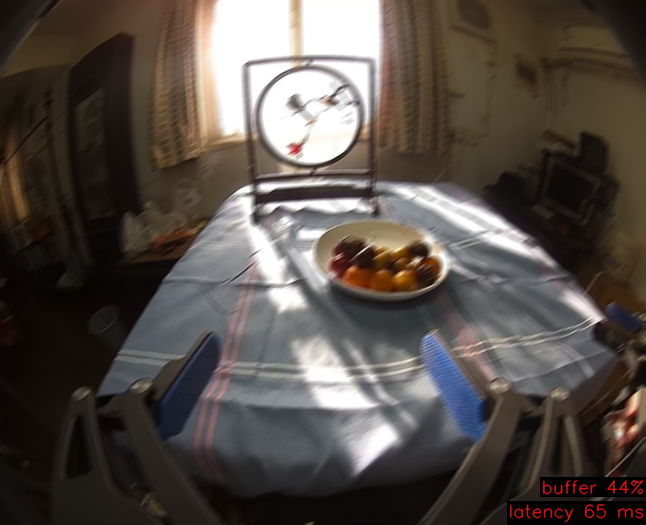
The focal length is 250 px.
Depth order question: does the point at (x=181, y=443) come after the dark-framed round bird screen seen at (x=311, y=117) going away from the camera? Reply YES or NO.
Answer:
NO
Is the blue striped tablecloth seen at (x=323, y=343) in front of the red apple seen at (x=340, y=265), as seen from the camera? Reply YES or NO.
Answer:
YES
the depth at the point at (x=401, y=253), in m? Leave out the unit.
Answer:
0.435
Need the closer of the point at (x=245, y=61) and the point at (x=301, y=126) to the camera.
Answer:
point at (x=301, y=126)
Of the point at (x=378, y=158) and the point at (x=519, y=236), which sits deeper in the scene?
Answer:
point at (x=378, y=158)
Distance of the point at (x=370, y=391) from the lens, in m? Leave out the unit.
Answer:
0.254
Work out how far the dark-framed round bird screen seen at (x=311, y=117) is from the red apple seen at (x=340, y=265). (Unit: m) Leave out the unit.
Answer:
0.445
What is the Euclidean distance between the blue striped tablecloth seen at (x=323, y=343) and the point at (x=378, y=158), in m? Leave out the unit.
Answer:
1.217
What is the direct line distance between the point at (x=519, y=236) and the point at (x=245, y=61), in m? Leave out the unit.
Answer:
1.558
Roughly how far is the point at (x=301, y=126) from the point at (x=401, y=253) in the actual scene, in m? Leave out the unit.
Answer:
0.441
